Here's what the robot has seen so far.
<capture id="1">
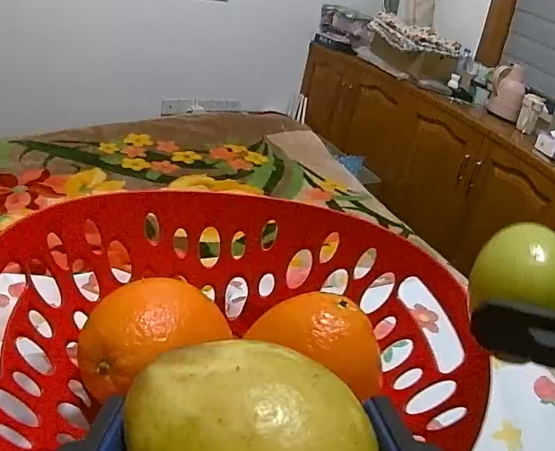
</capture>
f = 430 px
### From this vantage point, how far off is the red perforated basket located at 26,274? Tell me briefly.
Depth: 7.5 inches.

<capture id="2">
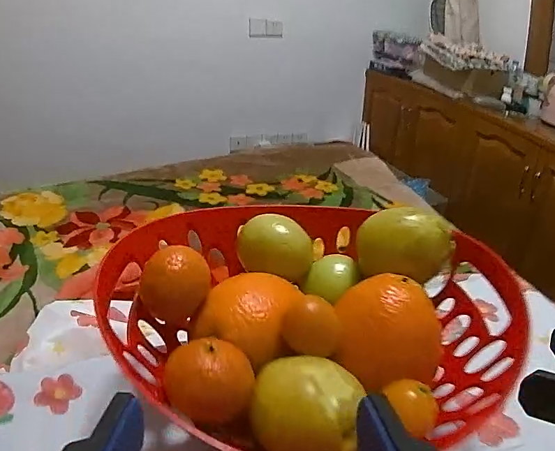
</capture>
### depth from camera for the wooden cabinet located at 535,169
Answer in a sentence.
It's 52.1 inches away.

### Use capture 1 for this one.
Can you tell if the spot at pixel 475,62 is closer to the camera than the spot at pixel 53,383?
No

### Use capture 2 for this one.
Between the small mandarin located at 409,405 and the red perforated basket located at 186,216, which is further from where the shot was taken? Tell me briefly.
Farther: the red perforated basket

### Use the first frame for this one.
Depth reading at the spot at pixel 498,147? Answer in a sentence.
The spot at pixel 498,147 sits about 51.5 inches away.

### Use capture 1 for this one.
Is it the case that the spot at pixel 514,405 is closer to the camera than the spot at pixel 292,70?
Yes

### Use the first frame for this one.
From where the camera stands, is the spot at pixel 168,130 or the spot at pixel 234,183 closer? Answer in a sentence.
That would be the spot at pixel 234,183.

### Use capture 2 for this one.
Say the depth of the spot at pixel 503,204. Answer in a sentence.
I'd say 58.8 inches.

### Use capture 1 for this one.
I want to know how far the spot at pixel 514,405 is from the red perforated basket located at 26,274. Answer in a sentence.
The distance is about 14.0 inches.

